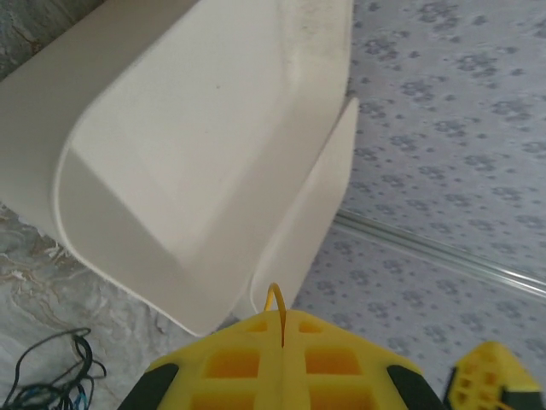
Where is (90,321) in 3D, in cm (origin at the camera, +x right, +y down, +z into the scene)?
(-15.3, 9.5, 27.2)

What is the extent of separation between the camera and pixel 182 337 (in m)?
0.43

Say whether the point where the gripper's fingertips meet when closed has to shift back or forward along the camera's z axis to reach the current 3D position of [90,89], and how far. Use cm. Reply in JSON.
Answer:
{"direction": "forward", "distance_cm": 3.9}

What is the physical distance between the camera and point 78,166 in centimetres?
21.3

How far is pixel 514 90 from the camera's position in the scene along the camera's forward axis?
0.44 m

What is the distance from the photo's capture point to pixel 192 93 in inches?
11.26

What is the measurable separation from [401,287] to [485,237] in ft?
0.70

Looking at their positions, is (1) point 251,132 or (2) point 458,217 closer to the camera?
(1) point 251,132

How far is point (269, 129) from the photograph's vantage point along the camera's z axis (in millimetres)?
438

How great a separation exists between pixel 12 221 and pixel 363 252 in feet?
2.53

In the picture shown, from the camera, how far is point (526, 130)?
1.574 feet

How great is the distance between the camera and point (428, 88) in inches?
19.59

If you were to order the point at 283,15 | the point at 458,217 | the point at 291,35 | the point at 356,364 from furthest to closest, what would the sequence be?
the point at 458,217
the point at 291,35
the point at 283,15
the point at 356,364

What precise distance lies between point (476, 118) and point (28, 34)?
0.54 meters

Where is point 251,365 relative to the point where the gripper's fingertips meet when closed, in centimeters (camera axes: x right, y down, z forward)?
(-0.7, -0.1, -2.1)

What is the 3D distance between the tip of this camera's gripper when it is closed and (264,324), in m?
0.01

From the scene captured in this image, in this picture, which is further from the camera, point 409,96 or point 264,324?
point 409,96

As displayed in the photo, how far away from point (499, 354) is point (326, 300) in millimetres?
558

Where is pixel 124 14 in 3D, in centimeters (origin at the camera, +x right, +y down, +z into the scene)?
(-7.7, -9.6, 16.7)

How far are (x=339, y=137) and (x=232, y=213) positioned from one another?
306 mm

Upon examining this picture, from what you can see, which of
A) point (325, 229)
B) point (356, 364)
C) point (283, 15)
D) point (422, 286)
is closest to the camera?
point (356, 364)

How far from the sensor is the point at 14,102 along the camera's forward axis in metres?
0.14

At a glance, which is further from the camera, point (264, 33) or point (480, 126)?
point (480, 126)

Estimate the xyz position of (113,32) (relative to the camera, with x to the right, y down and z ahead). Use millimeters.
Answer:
(-78, -83, 158)

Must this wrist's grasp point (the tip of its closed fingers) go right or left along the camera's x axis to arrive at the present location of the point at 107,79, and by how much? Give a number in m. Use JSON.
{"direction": "left", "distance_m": 0.069}

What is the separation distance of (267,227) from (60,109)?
262 millimetres

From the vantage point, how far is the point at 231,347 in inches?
2.81
